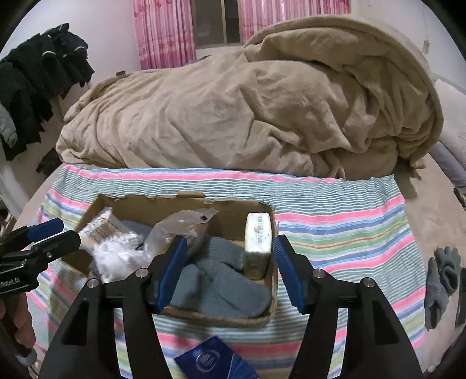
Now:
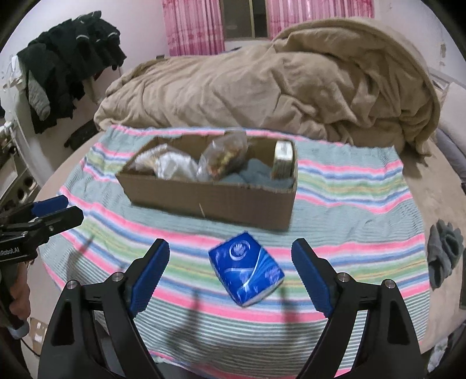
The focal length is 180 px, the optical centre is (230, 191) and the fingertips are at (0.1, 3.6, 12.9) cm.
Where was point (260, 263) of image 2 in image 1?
[233, 372]
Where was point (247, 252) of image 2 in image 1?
[216, 363]
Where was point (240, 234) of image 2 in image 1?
[207, 339]
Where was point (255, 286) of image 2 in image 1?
out of view
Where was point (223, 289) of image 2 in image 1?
out of view
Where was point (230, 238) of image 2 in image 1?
[196, 343]
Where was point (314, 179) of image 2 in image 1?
[300, 239]
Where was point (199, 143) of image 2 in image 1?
[148, 207]
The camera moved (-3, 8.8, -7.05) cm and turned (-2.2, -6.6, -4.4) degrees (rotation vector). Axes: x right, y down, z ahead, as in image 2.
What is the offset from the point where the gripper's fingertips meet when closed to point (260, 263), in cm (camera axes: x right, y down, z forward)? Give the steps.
Same point in image 1: (233, 372)
Lens distortion: too large to triangulate
Estimated depth ≈ 17.6 cm
Right of the camera ≈ 3.1 cm
Down from the camera ≈ 7.5 cm
From the fingertips = (right, down, depth) − fingertips = (3.1, 7.5, 17.6) − (0.1, 3.6, 12.9) = (3.0, 3.9, 4.7) cm
If I closed now, would that point be between the fingertips? no
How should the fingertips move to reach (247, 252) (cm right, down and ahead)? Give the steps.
Same point in image 1: (216, 363)
Lens distortion: too large to triangulate
Estimated depth ≈ 18.6 cm
Right of the camera ≈ 1.8 cm
Down from the camera ≈ 6.7 cm
From the fingertips = (right, down, depth) − fingertips = (1.8, 6.7, 18.6) − (0.1, 3.6, 12.9) = (1.7, 3.1, 5.7) cm
If I closed now, would that point be between the fingertips? no
